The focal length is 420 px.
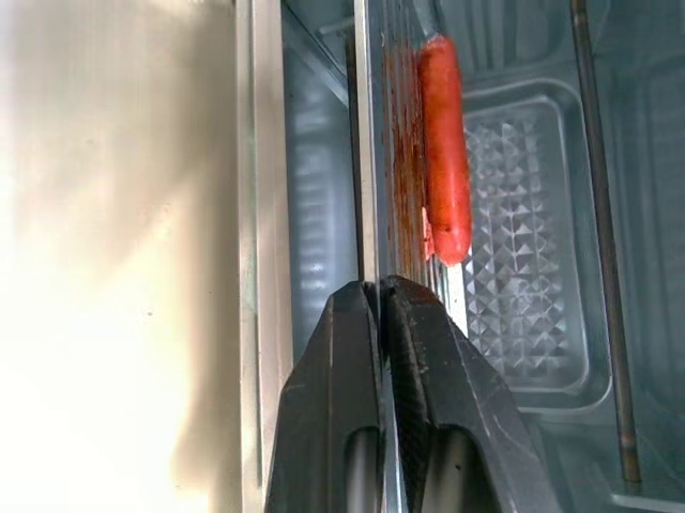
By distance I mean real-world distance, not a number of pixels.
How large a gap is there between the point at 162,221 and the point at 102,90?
0.057 m

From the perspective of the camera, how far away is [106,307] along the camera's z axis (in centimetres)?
15.8

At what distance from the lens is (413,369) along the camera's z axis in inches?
2.56

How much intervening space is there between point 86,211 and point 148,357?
62mm

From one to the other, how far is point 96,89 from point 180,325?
102 mm

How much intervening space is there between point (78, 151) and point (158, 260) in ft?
0.170

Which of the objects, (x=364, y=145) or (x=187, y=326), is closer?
(x=364, y=145)

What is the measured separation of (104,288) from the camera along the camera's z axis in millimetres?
158

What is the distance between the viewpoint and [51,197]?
5.69 inches

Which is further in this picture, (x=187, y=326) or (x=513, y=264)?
(x=513, y=264)

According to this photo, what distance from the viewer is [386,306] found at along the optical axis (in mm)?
85

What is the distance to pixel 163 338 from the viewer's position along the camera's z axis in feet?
0.584

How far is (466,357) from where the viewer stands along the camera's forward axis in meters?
0.067

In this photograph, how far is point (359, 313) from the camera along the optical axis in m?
0.076

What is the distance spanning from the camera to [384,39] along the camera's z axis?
115mm

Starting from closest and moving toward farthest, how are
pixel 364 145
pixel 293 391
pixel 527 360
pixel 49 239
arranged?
pixel 293 391
pixel 364 145
pixel 49 239
pixel 527 360

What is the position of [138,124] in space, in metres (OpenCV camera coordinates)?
(-0.086, -0.057, 0.181)

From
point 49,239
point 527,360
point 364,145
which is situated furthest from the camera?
point 527,360

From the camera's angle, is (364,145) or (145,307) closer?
(364,145)

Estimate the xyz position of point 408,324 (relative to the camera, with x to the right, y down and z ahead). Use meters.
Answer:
(0.012, 0.012, 0.073)

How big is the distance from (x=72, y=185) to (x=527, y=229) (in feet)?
0.845

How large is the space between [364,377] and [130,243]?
0.141 m

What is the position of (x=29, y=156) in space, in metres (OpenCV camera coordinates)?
(-0.103, -0.033, 0.139)
